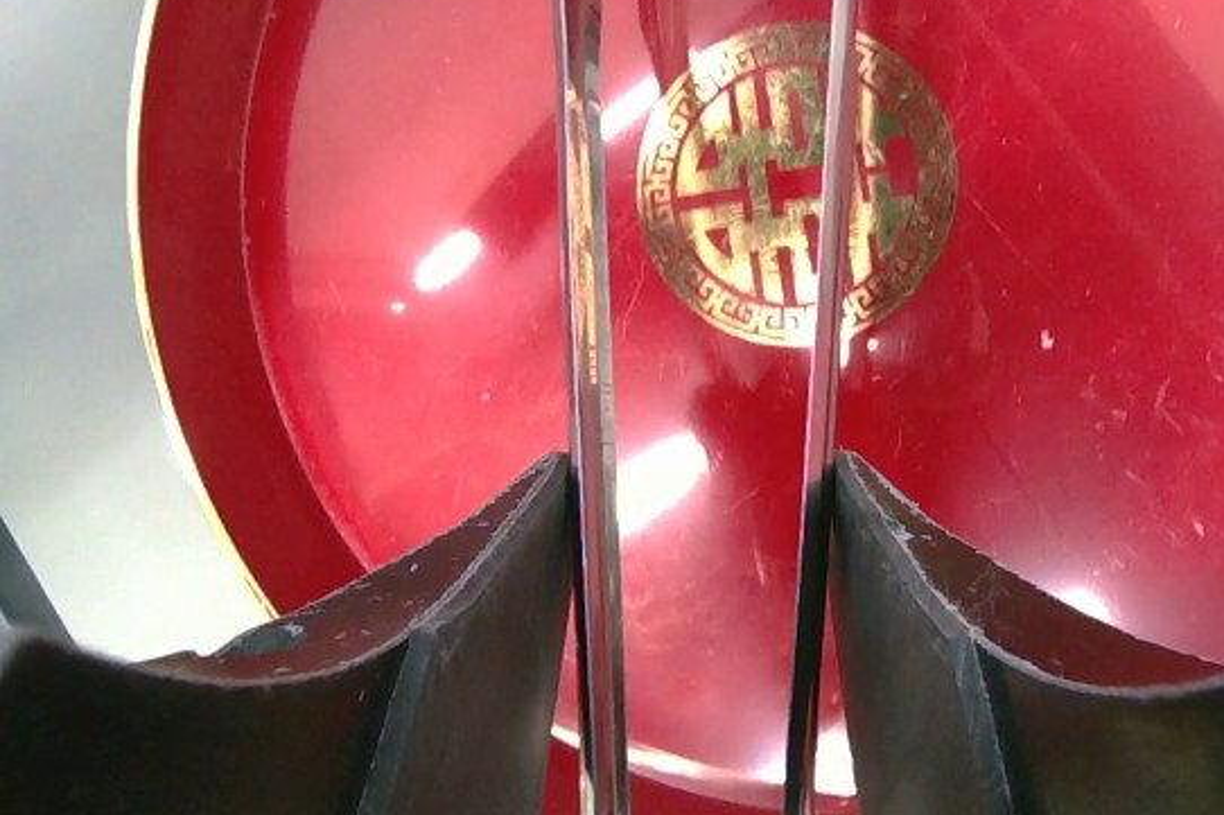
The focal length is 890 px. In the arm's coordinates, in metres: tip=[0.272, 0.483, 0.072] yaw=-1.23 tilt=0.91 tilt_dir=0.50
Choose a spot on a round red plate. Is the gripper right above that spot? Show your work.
Round red plate: at (1146, 346)
Going straight down, the gripper lands at: (746, 448)
Offset right in the image ≈ 0.084 m
Offset up in the image ≈ 0.023 m
Image right, in the arm's axes = (cos(yaw), sin(yaw)) = (cos(-1.23), sin(-1.23)) = (0.334, -0.942)
Image up, in the arm's axes = (-sin(yaw), cos(yaw)) = (0.942, 0.334)
Move = offset right × image right + offset up × image up = 0.084 × (0.334, -0.942) + 0.023 × (0.942, 0.334) = (0.050, -0.071) m
New position = tip + move = (0.272, 0.483) + (0.050, -0.071) = (0.322, 0.412) m
Distance to move = √(0.050² + (-0.071)²) = 0.087 m
Lined up (within 0.02 m)? 0.087 ≥ 0.02, so no
